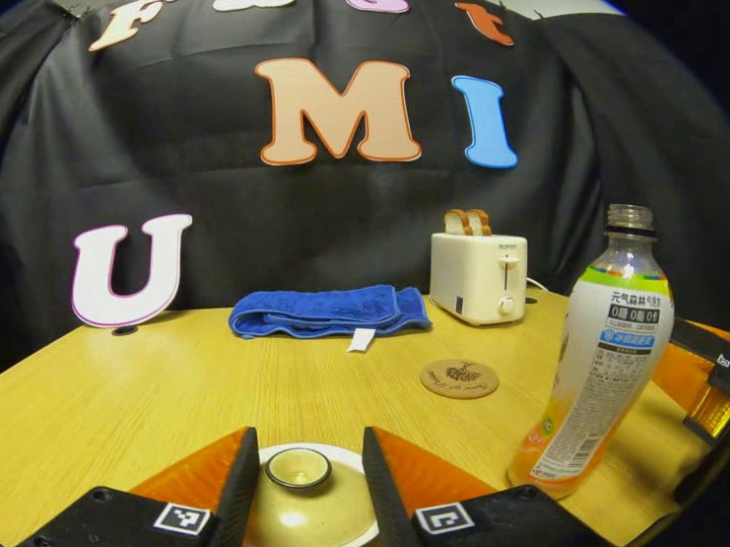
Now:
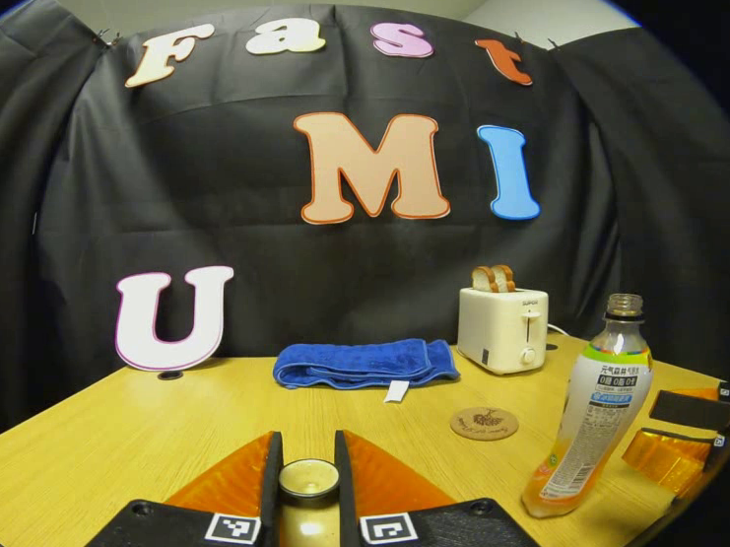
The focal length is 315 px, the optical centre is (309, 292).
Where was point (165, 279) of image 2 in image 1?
[122, 231]
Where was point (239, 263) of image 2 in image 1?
[198, 210]
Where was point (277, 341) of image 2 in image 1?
[236, 291]
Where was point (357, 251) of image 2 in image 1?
[321, 194]
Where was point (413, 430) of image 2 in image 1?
[378, 384]
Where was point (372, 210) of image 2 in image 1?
[337, 151]
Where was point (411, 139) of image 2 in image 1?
[380, 84]
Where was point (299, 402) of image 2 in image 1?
[255, 353]
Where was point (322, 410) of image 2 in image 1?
[278, 362]
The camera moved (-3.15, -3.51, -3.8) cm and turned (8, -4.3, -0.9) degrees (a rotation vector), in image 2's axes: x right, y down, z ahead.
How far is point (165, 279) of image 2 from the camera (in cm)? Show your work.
Match in image 1: (122, 231)
Lens distortion: too large to triangulate
Depth by eye ≈ 72.3 cm
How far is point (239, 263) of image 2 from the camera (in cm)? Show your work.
Match in image 1: (198, 210)
Lens distortion: too large to triangulate
Depth by eye ≈ 71.4 cm
